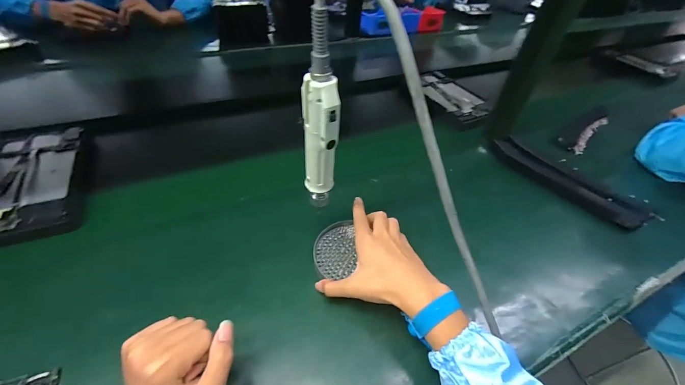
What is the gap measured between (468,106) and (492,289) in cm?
49.9

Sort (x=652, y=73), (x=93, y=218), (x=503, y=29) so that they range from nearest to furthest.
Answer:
(x=93, y=218) < (x=652, y=73) < (x=503, y=29)

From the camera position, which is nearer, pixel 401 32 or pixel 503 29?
pixel 401 32

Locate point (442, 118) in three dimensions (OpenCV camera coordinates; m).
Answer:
(0.239, -0.176, 0.725)

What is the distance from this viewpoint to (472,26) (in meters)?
1.565

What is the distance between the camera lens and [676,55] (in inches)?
74.09

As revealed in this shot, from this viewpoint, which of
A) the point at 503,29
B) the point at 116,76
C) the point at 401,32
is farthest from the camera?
the point at 503,29

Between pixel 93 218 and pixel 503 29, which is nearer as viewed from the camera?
pixel 93 218

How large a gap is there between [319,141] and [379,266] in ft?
0.519

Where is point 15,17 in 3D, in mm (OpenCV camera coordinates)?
(-961, -514, 888)

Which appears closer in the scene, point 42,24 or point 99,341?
point 99,341

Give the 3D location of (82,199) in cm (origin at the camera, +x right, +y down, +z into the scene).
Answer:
(-40.7, 1.1, 47.4)

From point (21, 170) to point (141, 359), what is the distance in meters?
0.457

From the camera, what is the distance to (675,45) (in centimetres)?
189.0

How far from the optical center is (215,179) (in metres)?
0.686

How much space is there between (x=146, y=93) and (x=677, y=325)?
78.03 inches

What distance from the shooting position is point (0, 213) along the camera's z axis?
16.48 inches

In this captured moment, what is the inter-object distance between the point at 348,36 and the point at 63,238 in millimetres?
1027

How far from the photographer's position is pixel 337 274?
15.87 inches

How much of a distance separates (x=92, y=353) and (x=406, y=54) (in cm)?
42.4

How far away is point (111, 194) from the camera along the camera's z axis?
1.695ft

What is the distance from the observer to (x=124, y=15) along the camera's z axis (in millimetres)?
922

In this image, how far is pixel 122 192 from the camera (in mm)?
533
